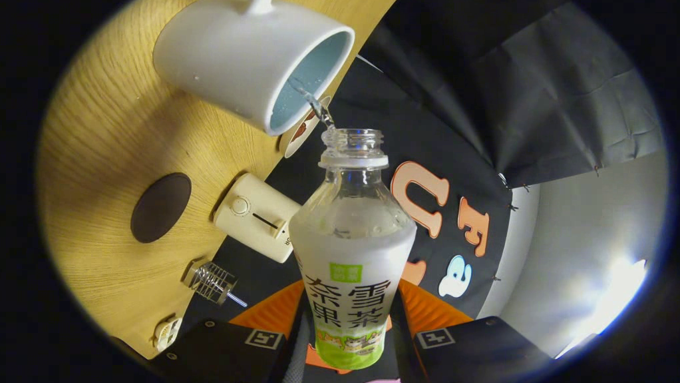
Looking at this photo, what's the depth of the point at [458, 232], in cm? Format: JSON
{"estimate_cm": 77.3}

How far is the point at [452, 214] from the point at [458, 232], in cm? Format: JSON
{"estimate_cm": 9.1}

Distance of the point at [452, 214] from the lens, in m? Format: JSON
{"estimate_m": 0.772}

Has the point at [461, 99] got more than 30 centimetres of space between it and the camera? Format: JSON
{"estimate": true}

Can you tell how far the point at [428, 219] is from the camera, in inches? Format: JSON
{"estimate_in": 28.4}

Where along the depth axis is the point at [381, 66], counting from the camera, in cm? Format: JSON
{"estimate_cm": 70.0}

